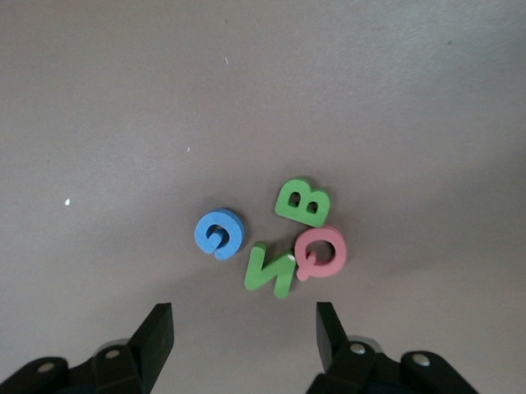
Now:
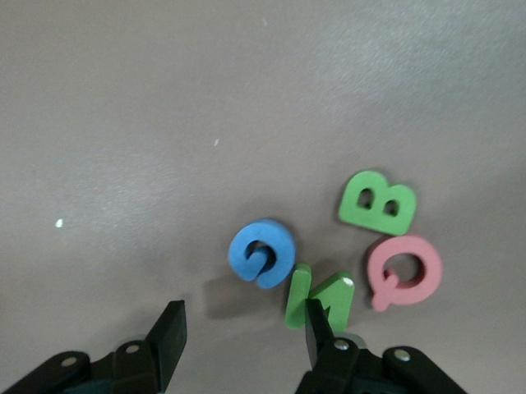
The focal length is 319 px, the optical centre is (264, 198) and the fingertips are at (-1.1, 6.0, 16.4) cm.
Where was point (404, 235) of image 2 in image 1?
[321, 227]
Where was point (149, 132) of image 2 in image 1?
[138, 137]
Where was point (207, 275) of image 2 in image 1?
[179, 248]
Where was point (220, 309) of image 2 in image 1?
[189, 273]
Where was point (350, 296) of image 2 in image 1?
[292, 268]
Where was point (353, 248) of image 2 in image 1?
[285, 234]
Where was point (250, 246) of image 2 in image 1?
[210, 228]
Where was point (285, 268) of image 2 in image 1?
[235, 246]
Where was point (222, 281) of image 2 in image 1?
[190, 253]
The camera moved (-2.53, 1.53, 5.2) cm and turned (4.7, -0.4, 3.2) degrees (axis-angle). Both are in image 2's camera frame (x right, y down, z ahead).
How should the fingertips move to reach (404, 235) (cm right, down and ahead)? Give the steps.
Same point in image 1: (321, 227)
Lens distortion: small
With the camera's turn undone = (321, 227) rotated by (-4.7, 0.4, -3.2) degrees = (326, 250)
Disparity in x = 326 − 404 = -78 px
Pixels from centre = 326 − 264 = 62 px
Depth = (focal length × move right − pixels from centre × move ahead) / disparity = (319 × (-2.53) − 62 × 5.2) / (-78) = (-807.07 − 322.4) / (-78) = -1129.47 / (-78) = 14.5 cm
Right of the camera = (x − centre x) × depth / focal length = (404 − 264) × 14.5 / 319 = 6.4 cm
Down from the camera = (y − centre y) × depth / focal length = (235 − 198) × 14.5 / 319 = 1.7 cm
From the fingertips = (right, down, depth) − fingertips = (6.4, 1.7, 14.5) − (-1.1, 6.0, 16.4) = (7.5, -4.3, -1.9) cm
Between the fingers? no
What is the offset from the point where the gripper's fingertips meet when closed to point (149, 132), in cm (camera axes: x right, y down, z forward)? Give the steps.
Same point in image 1: (138, 137)
Lens distortion: small
With the camera's turn undone = (138, 137) rotated by (-4.7, 0.4, -3.2) degrees = (140, 171)
Disparity in y = 171 − 132 = 39 px
Pixels from centre = 171 − 198 = -27 px
Depth = (focal length × move down − pixels from centre × move ahead) / disparity = (319 × 1.53 − (-27) × 5.2) / 39 = (488.07 − (-140.4)) / 39 = 628.47 / 39 = 16.1 cm
Right of the camera = (x − centre x) × depth / focal length = (149 − 264) × 16.1 / 319 = -5.8 cm
Down from the camera = (y − centre y) × depth / focal length = (132 − 198) × 16.1 / 319 = -3.3 cm
From the fingertips = (right, down, depth) − fingertips = (-5.8, -3.3, 16.1) − (-1.1, 6.0, 16.4) = (-4.7, -9.3, -0.3) cm
Between the fingers? no
